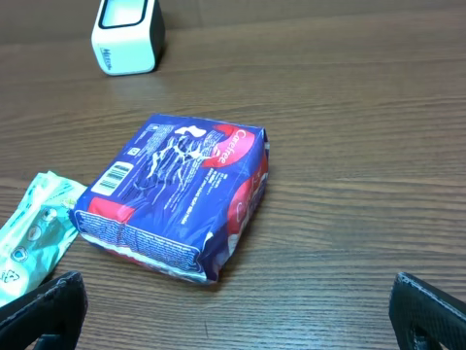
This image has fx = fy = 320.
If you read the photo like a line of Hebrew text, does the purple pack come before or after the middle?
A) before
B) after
B) after
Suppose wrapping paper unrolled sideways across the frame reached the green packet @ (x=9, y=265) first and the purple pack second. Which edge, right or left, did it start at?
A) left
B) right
A) left
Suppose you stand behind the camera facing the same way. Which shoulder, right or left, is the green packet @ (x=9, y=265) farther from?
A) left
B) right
B) right
